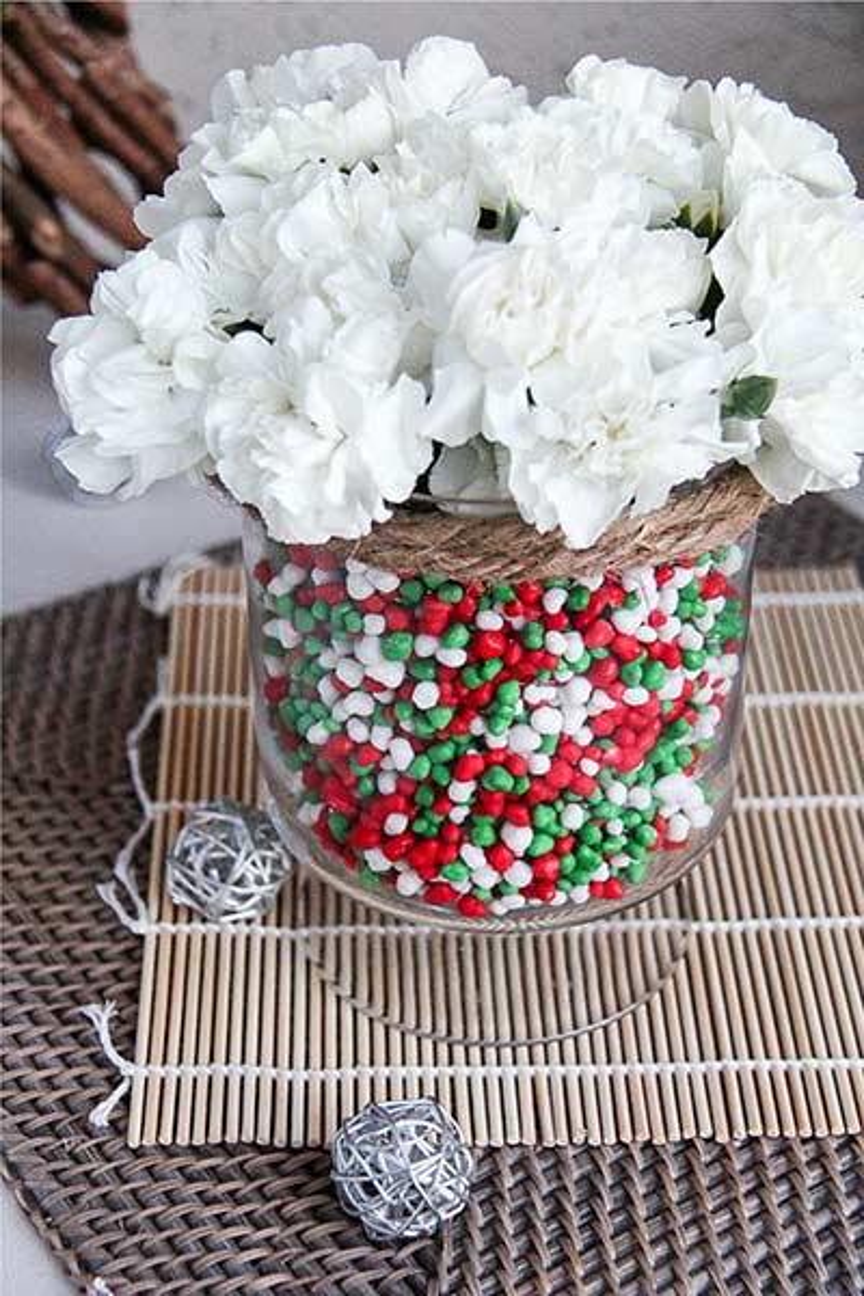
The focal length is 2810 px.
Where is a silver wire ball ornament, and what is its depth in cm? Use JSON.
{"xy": [402, 1169], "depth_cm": 75.4}
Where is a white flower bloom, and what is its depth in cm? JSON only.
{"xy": [135, 376], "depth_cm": 69.5}
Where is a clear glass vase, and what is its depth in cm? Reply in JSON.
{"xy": [495, 729], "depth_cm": 74.9}
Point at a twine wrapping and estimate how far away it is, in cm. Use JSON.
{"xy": [551, 549], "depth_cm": 70.2}
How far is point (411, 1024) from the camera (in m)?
0.825
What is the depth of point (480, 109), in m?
0.743
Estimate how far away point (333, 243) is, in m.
0.699
